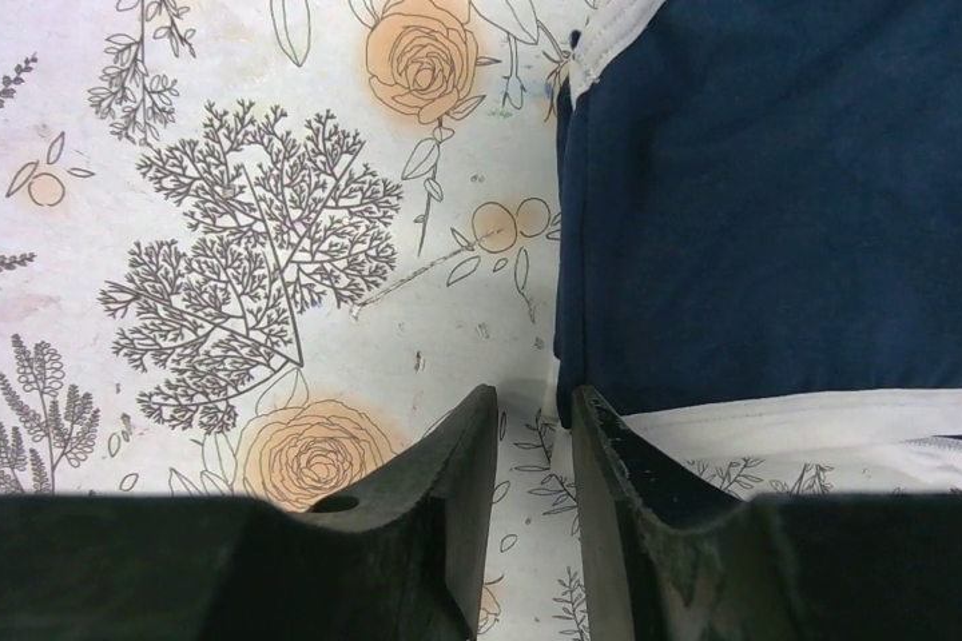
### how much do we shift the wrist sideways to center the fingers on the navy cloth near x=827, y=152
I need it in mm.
Right: 75 millimeters

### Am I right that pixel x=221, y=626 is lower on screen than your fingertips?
Yes

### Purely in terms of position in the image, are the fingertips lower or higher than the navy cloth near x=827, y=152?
Lower

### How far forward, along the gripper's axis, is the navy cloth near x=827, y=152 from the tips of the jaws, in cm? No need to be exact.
5 centimeters

